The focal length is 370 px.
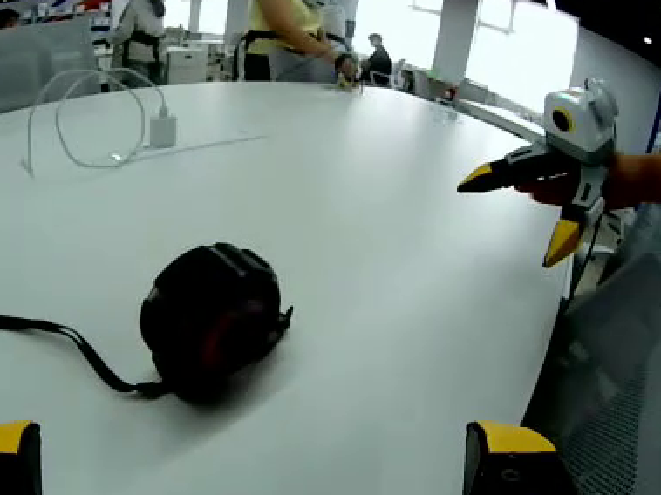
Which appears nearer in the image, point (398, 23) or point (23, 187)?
point (23, 187)

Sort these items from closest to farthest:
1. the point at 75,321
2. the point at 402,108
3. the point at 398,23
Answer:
the point at 75,321
the point at 402,108
the point at 398,23

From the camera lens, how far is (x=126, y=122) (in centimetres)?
64.6

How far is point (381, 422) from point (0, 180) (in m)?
0.572

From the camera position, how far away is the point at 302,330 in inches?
11.21

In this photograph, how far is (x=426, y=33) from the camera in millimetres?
5108

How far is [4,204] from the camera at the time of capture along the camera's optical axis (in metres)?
0.326

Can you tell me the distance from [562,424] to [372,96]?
1512mm

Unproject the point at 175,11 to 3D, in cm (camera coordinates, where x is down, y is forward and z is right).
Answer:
(-459.3, 556.3, -274.0)

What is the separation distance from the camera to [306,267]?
13.98 inches

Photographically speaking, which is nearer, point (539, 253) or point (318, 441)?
point (318, 441)

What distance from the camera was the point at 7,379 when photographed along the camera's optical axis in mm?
165

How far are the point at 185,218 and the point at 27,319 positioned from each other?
0.212 m

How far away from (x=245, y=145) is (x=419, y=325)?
45.5cm

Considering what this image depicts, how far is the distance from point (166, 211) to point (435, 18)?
20.016 ft

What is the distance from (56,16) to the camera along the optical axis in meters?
4.252

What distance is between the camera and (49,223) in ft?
1.044

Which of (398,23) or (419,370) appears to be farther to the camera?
(398,23)

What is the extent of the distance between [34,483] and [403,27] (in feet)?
21.499

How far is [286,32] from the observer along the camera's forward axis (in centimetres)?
140.9

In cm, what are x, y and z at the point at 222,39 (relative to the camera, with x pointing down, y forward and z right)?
(-369.9, 556.4, -174.9)

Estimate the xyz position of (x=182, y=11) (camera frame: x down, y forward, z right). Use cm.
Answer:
(-455.4, 556.3, -259.0)

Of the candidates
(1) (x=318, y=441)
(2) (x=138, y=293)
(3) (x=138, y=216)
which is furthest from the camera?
(3) (x=138, y=216)
